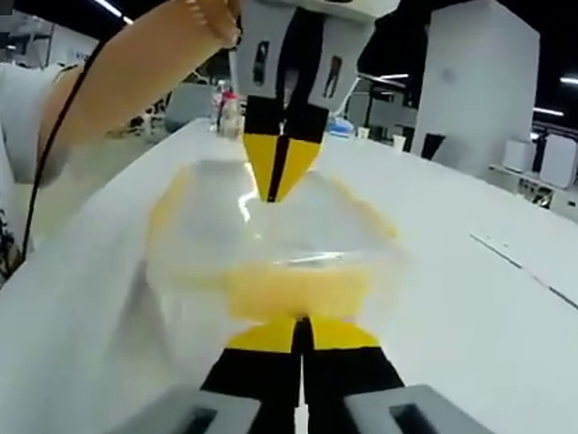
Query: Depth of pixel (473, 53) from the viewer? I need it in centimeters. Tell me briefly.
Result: From the viewpoint of this photo, pixel (473, 53) is 234.8 cm away.
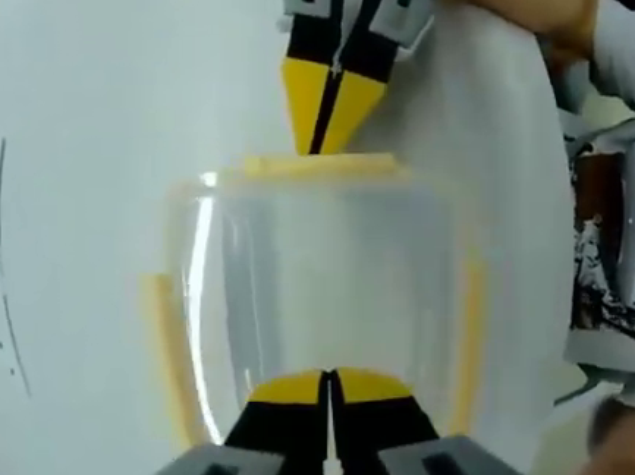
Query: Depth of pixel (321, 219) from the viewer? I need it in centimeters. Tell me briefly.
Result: From the viewpoint of this photo, pixel (321, 219) is 19.8 cm away.
